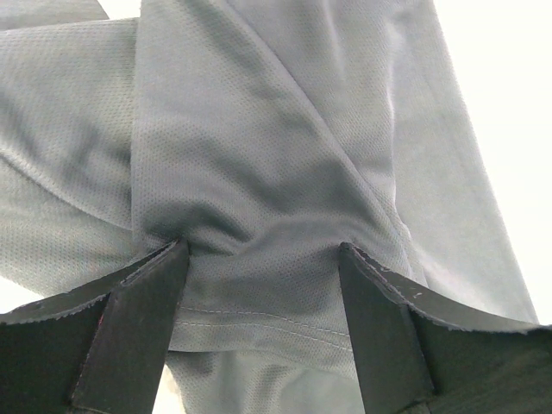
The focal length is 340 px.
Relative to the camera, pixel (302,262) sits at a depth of 6in.
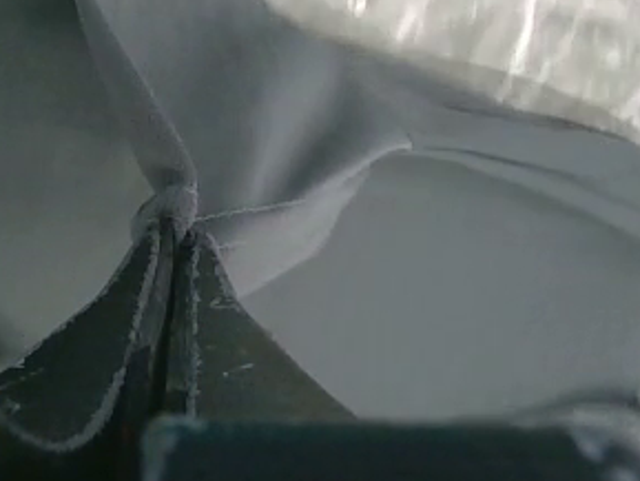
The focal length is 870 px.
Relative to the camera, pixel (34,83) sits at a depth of 9in.
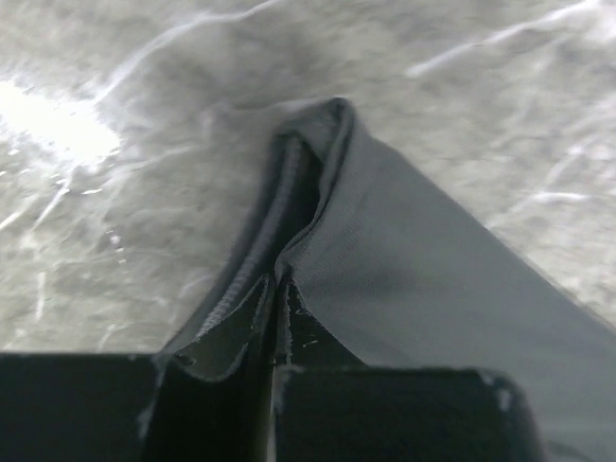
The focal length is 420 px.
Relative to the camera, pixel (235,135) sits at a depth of 5in.
